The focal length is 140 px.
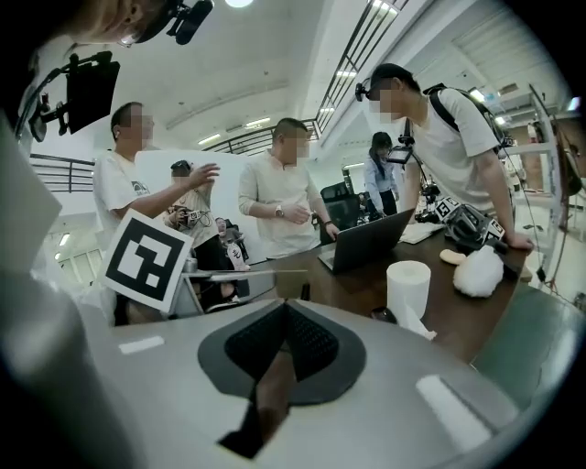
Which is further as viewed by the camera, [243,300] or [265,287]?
[265,287]

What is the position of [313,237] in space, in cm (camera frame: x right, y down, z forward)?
(14.9, 4.5, 94.4)

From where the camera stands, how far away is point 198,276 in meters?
0.104

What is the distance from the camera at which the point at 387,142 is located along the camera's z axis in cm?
108.3

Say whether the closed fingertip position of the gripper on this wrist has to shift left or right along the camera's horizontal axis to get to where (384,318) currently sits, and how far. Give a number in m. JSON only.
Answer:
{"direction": "right", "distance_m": 0.199}

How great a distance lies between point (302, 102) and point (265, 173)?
5510 mm

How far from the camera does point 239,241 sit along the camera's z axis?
2.219 meters

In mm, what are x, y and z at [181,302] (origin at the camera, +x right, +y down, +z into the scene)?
(-88, 57, 86)

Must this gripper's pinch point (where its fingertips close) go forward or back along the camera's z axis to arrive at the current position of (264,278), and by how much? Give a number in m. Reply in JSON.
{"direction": "forward", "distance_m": 0.059}

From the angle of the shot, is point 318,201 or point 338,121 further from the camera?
point 338,121

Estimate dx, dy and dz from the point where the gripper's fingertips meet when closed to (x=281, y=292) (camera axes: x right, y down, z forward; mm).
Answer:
(-15, 79, 174)

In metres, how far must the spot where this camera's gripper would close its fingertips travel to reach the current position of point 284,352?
0.252

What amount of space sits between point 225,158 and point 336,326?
9.607 ft

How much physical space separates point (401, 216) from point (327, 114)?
424.4 centimetres

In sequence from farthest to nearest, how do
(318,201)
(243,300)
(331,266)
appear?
(318,201) > (331,266) > (243,300)

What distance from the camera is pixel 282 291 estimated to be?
11.03 inches

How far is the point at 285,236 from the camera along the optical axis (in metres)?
0.853

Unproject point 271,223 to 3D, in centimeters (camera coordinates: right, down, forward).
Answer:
(-12.4, -4.9, 82.9)

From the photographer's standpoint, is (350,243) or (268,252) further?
(268,252)

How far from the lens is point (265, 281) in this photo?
168 mm

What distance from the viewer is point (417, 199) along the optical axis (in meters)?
0.627

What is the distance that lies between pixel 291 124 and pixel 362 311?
2.865 ft

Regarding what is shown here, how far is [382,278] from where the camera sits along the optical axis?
381 mm

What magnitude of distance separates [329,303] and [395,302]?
182 mm

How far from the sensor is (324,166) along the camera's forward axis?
4745mm

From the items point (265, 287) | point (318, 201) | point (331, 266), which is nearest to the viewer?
point (265, 287)

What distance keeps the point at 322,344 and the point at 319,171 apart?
17.235 ft
